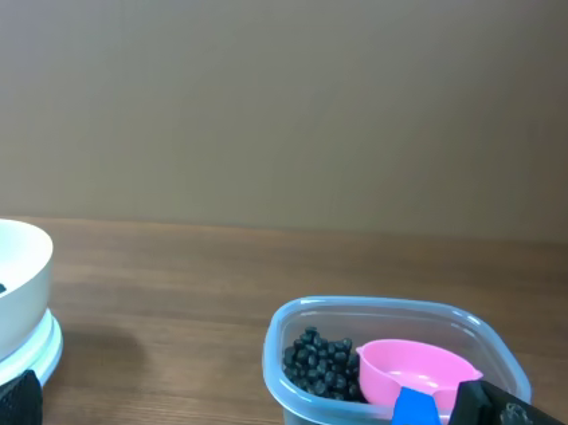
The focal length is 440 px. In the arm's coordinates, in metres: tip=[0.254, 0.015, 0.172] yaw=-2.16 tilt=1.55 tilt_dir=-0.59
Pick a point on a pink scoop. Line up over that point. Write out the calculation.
Pink scoop: at (411, 363)
Spot straight below the gripper: below the picture
Offset right in the picture ≈ 0.118 m
Offset up in the picture ≈ 0.176 m
Picture right, in the arm's axes = (cos(yaw), sin(yaw)) = (cos(-2.16), sin(-2.16)) = (-0.556, -0.831)
Picture up, in the arm's axes = (-sin(yaw), cos(yaw)) = (0.831, -0.556)
Move = offset right · picture right + offset up · picture up = 0.118 · (-0.556, -0.831) + 0.176 · (0.831, -0.556) = (0.081, -0.196) m
New position = tip + move = (0.254, 0.015) + (0.081, -0.196) = (0.335, -0.181) m
Distance to move = √(0.081² + (-0.196)²) = 0.212 m
Lined up already (within 0.02 m)? 0.212 ≥ 0.02, so no
